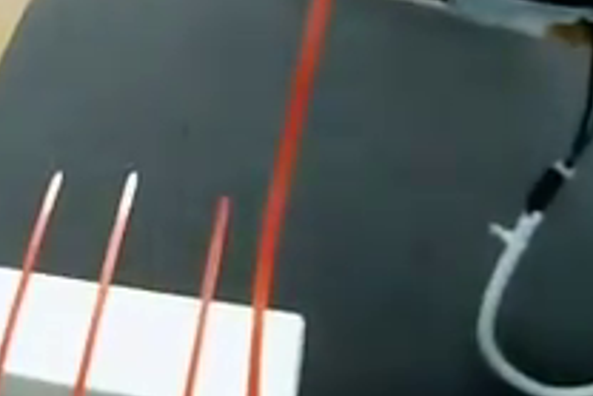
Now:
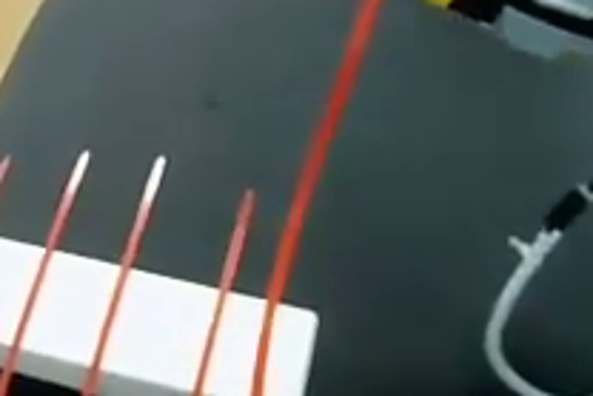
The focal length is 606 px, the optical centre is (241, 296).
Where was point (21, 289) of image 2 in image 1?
[0, 312]
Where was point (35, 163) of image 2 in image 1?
[8, 189]
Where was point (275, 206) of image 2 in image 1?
[251, 222]
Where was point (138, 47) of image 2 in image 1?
[105, 77]
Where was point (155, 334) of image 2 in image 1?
[139, 348]
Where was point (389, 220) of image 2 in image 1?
[367, 227]
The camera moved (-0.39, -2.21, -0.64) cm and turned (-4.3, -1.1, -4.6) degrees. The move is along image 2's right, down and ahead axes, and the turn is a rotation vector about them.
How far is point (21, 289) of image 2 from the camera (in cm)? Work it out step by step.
In image 1: (0, 312)
Lens distortion: too large to triangulate
Depth by eye ~ 33.2 cm
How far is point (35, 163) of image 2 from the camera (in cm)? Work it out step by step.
In image 1: (8, 189)
Lens distortion: too large to triangulate
Depth by eye ~ 48.2 cm
